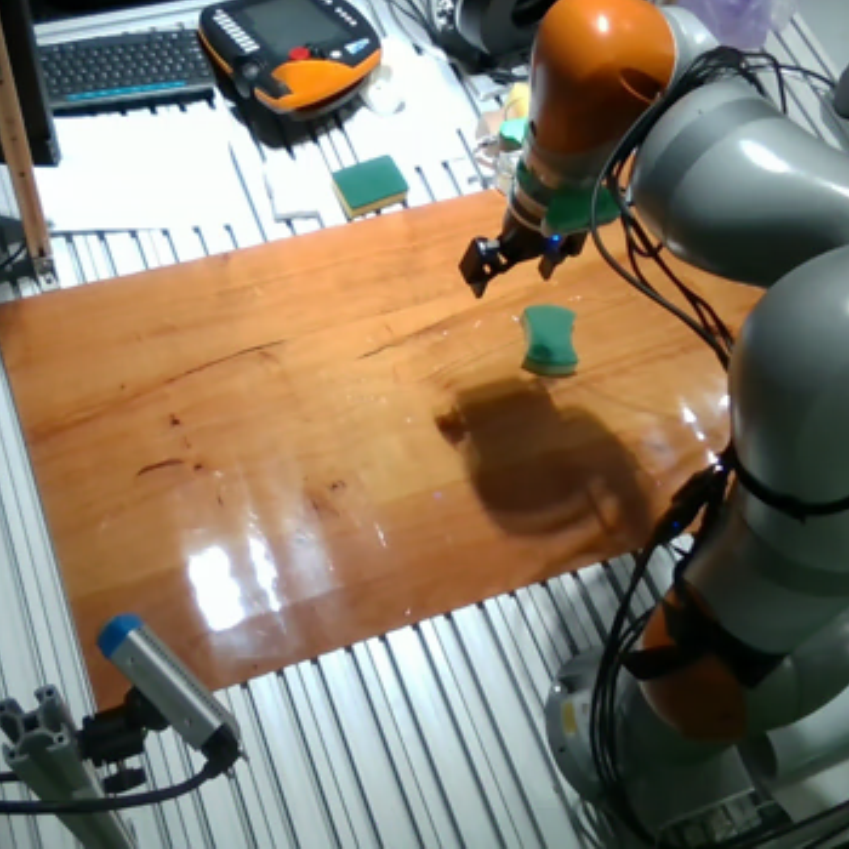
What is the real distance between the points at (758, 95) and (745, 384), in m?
0.27
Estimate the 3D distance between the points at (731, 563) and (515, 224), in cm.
46.8
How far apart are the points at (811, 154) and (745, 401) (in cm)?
20.6
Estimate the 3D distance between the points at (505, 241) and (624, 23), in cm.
32.8
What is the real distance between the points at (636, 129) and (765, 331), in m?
0.35
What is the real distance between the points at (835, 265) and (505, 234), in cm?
53.3
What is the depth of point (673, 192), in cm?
85.2
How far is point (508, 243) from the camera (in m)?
1.23
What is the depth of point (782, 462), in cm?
75.5
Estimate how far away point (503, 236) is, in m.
1.23
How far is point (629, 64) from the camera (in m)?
0.95
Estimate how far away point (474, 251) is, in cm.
124.2
